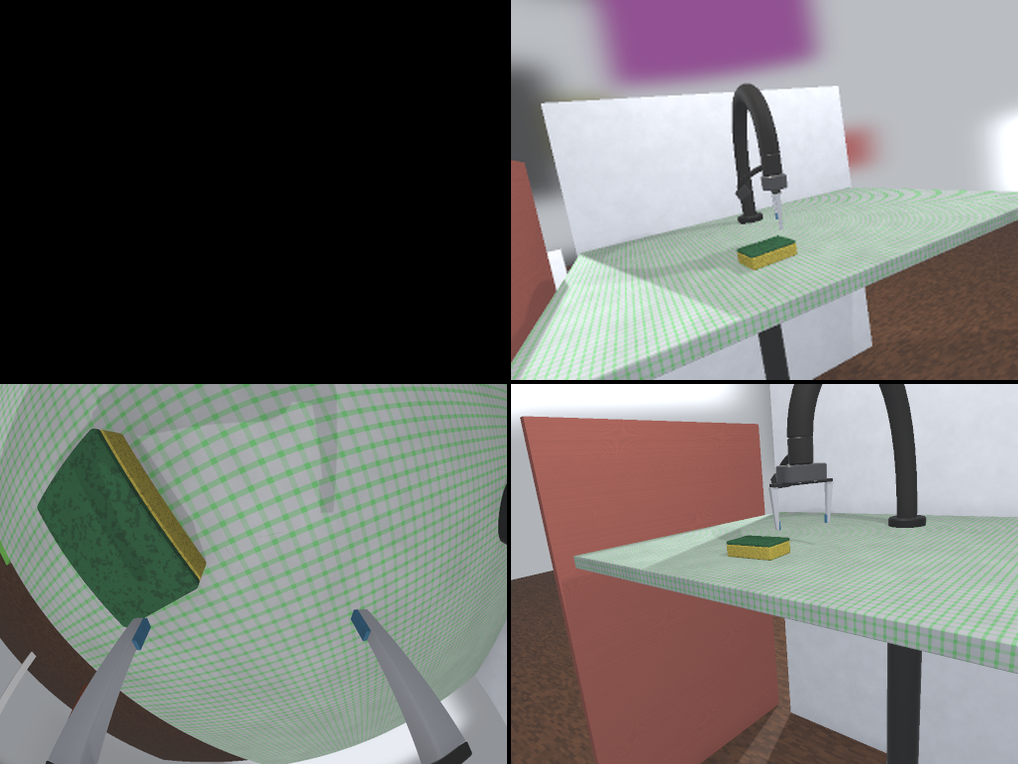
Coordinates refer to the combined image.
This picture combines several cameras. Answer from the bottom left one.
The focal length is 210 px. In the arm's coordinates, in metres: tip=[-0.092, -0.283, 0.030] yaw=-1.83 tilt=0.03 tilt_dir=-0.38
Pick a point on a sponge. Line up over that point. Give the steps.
Sponge: at (119, 529)
Where the gripper would land: (248, 572)
Gap right in the picture ≈ -0.067 m
Gap up in the picture ≈ 0.044 m
Picture right, in the arm's axes = (cos(yaw), sin(yaw)) = (cos(-1.83), sin(-1.83)) = (-0.256, -0.967)
Picture up, in the arm's axes = (-sin(yaw), cos(yaw)) = (0.967, -0.256)
Move = gap right · picture right + gap up · picture up = -0.067 · (-0.256, -0.967) + 0.044 · (0.967, -0.256) = (0.060, 0.054) m
Goal = tip + move = (-0.092, -0.283) + (0.060, 0.054) = (-0.032, -0.229) m
Distance to move = √(0.060² + 0.054²) = 0.081 m
Lined up already (within 0.02 m)? 0.081 ≥ 0.02, so no
